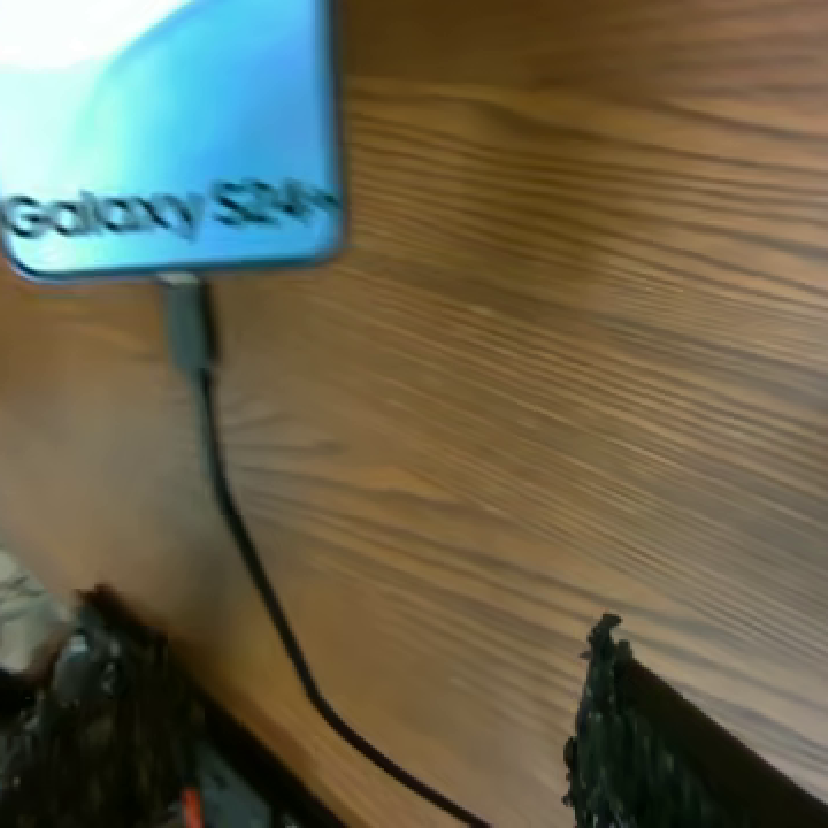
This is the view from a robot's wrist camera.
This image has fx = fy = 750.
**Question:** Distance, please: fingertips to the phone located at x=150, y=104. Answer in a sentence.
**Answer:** The gap from the gripper tips to the phone located at x=150, y=104 is around 120 millimeters.

